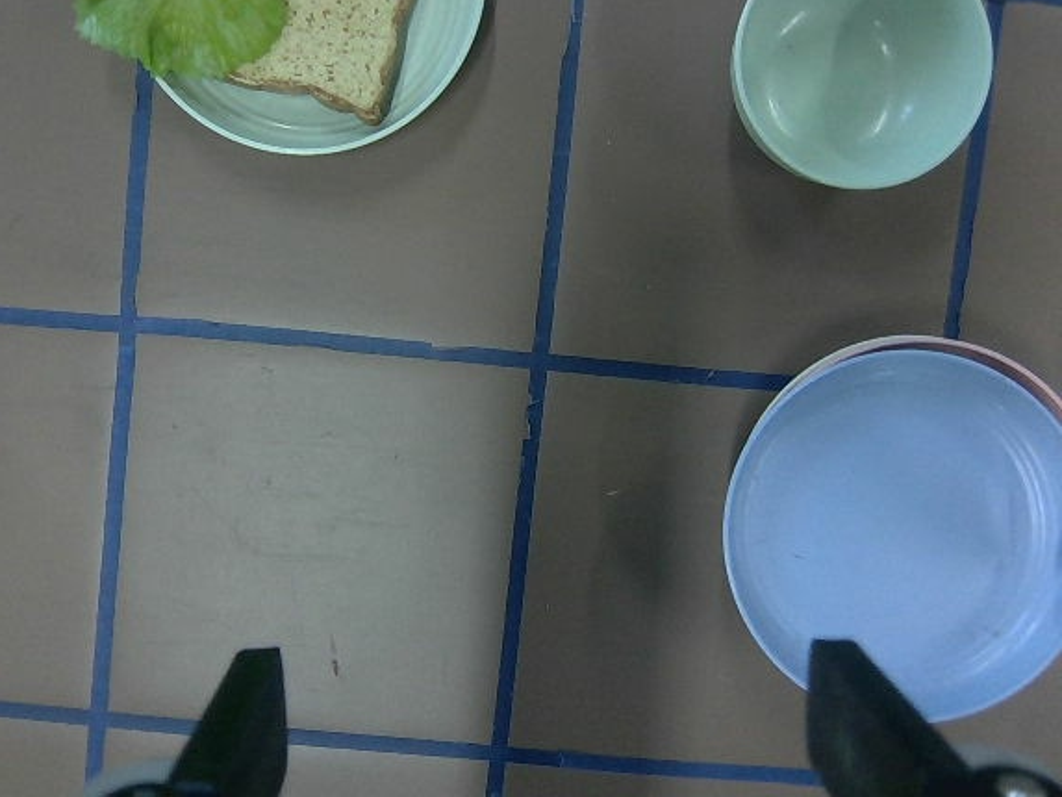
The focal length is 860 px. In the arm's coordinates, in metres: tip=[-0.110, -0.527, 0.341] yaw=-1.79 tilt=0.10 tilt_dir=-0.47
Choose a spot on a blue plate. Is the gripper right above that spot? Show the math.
Blue plate: pixel (896, 523)
Going straight down, the gripper lands at: (485, 443)
Gap right in the image ≈ 0.243 m
Gap up in the image ≈ -0.051 m
Image right, in the arm's axes = (cos(yaw), sin(yaw)) = (cos(-1.79), sin(-1.79)) = (-0.217, -0.976)
Image up, in the arm's axes = (-sin(yaw), cos(yaw)) = (0.976, -0.217)
Move = gap right × image right + gap up × image up = 0.243 × (-0.217, -0.976) + (-0.051) × (0.976, -0.217) = (-0.103, -0.226) m
Target = tip + move = (-0.110, -0.527) + (-0.103, -0.226) = (-0.213, -0.753) m
Distance to move = √((-0.103)² + (-0.226)²) = 0.248 m
Lined up (within 0.02 m)? 0.248 ≥ 0.02, so no
